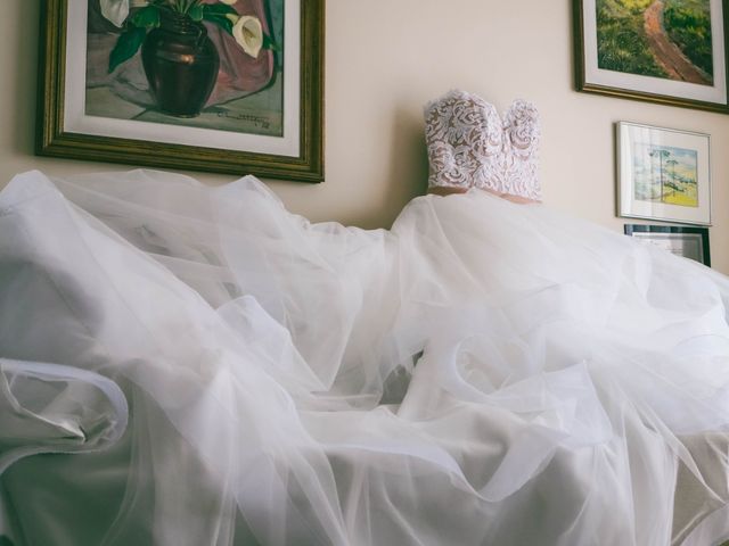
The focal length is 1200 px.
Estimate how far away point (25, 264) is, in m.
2.41
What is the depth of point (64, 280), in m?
2.40
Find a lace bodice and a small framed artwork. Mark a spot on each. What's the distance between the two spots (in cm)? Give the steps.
Lace bodice: at (483, 145), depth ≈ 370.7 cm
Small framed artwork: at (663, 174), depth ≈ 426.4 cm
Offset across the image ≈ 69.6 cm
Depth offset = 426.4 − 370.7 = 55.7 cm
Straight-line distance = √(offset across the image² + depth offset²) = √(69.6² + 55.7²) = 89.1 cm
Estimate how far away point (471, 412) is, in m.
2.57
